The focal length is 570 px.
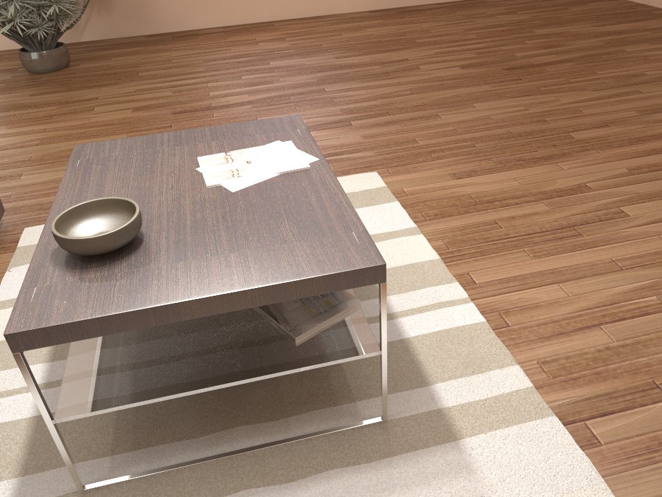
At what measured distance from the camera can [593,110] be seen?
3.67m

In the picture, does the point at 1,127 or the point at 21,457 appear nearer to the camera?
the point at 21,457

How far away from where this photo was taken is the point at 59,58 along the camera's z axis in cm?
526

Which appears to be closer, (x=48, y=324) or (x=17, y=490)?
(x=48, y=324)

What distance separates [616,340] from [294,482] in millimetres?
1154

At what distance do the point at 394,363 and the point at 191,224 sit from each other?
784 mm

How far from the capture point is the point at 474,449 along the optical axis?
1.56 metres

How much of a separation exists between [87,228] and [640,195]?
2419mm

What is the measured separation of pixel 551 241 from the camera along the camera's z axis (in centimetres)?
242

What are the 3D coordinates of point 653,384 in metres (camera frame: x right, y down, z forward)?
(0.97, 0.41, 1.73)

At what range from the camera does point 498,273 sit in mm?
2248

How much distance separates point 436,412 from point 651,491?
1.86ft

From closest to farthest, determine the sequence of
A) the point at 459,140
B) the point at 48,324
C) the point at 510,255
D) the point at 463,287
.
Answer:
the point at 48,324, the point at 463,287, the point at 510,255, the point at 459,140

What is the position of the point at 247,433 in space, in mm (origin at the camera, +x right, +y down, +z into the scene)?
(-239, 531, 1649)

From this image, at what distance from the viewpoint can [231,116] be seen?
3.98 meters

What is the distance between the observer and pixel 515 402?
1693mm

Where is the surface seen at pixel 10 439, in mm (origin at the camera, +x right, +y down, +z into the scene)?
(-944, 563, 1690)

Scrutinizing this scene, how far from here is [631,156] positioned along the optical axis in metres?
3.07

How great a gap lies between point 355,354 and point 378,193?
1459mm

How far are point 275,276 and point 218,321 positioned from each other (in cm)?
41

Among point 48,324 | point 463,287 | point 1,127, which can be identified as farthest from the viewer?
point 1,127

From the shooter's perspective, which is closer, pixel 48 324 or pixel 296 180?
pixel 48 324

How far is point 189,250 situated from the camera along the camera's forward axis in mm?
1464
